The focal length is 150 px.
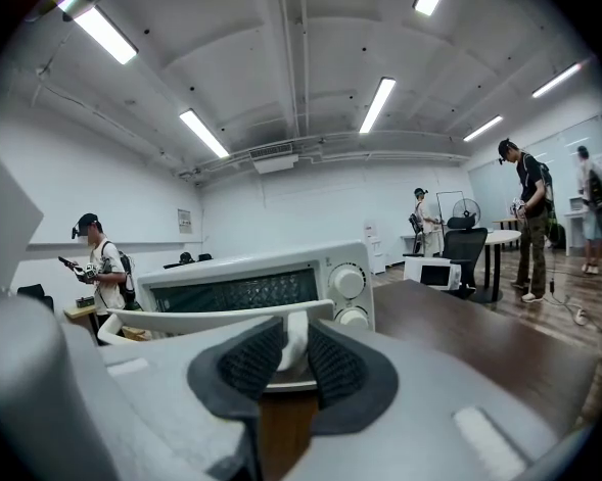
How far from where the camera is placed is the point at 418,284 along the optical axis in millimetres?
612

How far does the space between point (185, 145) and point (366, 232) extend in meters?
4.45

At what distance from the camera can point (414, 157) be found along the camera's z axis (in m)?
3.44

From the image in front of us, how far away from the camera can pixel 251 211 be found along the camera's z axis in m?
3.69

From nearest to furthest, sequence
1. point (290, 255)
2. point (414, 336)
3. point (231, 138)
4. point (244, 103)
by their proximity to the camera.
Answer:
point (290, 255)
point (414, 336)
point (244, 103)
point (231, 138)

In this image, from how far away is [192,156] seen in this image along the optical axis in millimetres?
2795

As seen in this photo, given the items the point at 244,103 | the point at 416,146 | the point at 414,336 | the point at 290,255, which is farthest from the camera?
the point at 416,146

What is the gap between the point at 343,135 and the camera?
114.63 inches

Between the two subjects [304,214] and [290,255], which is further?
[304,214]

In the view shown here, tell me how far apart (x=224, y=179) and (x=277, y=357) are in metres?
4.50

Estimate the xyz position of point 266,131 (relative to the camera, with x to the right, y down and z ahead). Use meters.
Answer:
(-0.723, -2.331, 2.849)

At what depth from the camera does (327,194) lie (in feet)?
11.96

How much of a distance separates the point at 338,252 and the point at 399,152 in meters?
4.45

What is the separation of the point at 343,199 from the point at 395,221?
4.701 feet

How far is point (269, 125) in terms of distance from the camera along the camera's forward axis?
8.828ft

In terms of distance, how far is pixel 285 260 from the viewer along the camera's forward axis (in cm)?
20.4

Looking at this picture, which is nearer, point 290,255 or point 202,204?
point 290,255

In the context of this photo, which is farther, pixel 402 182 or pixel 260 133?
pixel 402 182

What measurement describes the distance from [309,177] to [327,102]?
171.2cm

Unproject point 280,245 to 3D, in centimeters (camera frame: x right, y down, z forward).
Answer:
(-48.6, 12.2, 364.1)

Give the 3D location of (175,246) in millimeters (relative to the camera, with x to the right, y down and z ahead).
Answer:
(-2670, 121, 2728)

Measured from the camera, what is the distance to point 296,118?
249.2 cm

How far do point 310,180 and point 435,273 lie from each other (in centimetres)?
329.0
